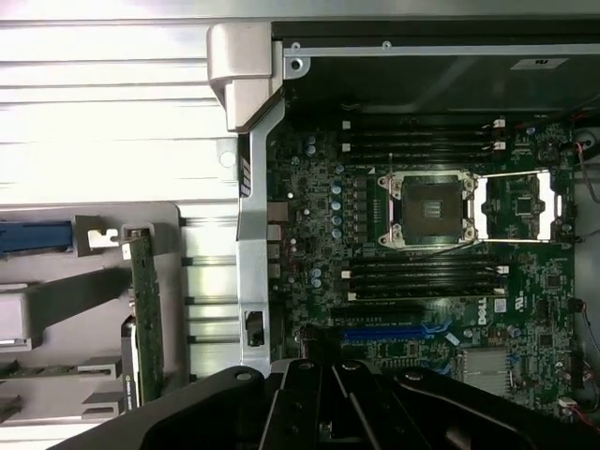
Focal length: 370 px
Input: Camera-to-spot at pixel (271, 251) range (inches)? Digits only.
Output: 13
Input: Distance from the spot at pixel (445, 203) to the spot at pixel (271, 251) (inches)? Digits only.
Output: 7
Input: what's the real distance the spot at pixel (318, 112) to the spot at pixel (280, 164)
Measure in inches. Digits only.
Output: 2
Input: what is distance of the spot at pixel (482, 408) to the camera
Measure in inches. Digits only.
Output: 3
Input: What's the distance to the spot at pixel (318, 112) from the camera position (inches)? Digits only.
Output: 13
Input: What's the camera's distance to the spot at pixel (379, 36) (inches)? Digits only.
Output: 8
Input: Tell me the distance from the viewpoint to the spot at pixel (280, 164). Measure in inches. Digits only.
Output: 14
